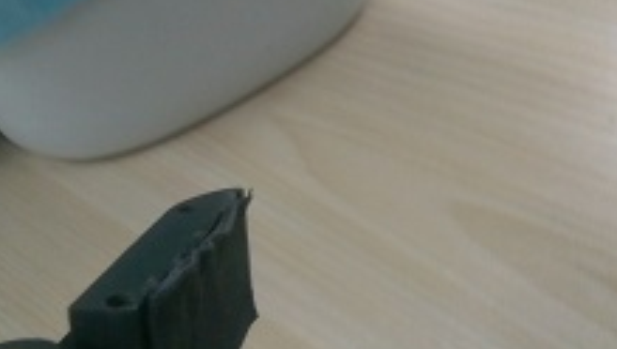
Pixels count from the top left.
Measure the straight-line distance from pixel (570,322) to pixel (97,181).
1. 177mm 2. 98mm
1. 177mm
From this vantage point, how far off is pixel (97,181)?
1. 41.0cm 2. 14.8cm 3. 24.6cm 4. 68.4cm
3. 24.6cm
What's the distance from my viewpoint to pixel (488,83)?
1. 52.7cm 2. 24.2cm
2. 24.2cm
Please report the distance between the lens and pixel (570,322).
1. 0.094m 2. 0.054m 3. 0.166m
3. 0.166m
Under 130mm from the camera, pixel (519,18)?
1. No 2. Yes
1. No
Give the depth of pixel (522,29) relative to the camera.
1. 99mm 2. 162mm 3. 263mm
3. 263mm
